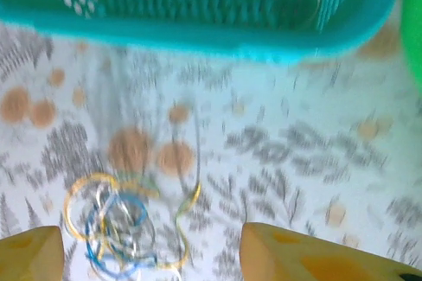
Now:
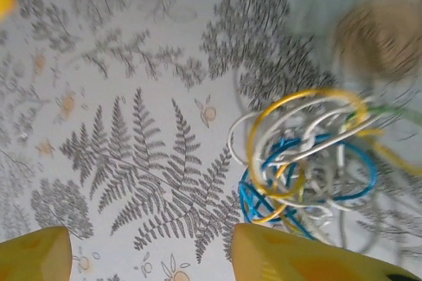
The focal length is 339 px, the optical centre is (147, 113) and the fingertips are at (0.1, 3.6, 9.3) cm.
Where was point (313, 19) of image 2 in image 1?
[98, 141]
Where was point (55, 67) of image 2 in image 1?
out of view
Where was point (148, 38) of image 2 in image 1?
[8, 158]
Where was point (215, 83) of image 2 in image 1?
[51, 184]
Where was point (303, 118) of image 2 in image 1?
[98, 198]
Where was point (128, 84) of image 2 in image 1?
out of view
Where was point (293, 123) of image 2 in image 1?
[94, 202]
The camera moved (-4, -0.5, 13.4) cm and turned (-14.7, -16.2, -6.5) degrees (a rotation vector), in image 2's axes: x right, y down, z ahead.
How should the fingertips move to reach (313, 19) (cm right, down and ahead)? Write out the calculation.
Match in image 1: (98, 141)
Lens distortion: small
Corrected for the turn = (98, 141) rotated by (14.7, 16.2, 6.5) degrees = (197, 53)
Parallax in x = 197 − 313 = -116 px
Pixels from centre = 197 − 147 = 50 px
Depth = (focal length × move right − pixels from centre × move ahead) ÷ parallax = (339 × (-4) − 50 × 13.4) ÷ (-116) = (-1356 − 670) ÷ (-116) = -2026 ÷ (-116) = 17.5 cm
Right of the camera = (x − centre x) × depth ÷ focal length = (313 − 147) × 17.5 ÷ 339 = 8.6 cm
Down from the camera = (y − centre y) × depth ÷ focal length = (19 − 113) × 17.5 ÷ 339 = -4.9 cm
Offset = (right, down, depth) − fingertips = (8.6, -4.9, 17.5) − (0.1, 3.6, 9.3) = (8.5, -8.5, 8.2) cm
Between the fingers? no
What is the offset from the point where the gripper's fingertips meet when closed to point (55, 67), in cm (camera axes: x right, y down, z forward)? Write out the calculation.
Match in image 1: out of view, so can't triangulate
Depth ≈ 28.9 cm
Right of the camera = (x − centre x) × depth ÷ focal length = (55 − 147) × 28.9 ÷ 339 = -7.8 cm
Down from the camera = (y − centre y) × depth ÷ focal length = (67 − 113) × 28.9 ÷ 339 = -3.9 cm
Offset = (right, down, depth) − fingertips = (-7.8, -3.9, 28.9) − (0.1, 3.6, 9.3) = (-7.9, -7.5, 19.6) cm
Between the fingers? no
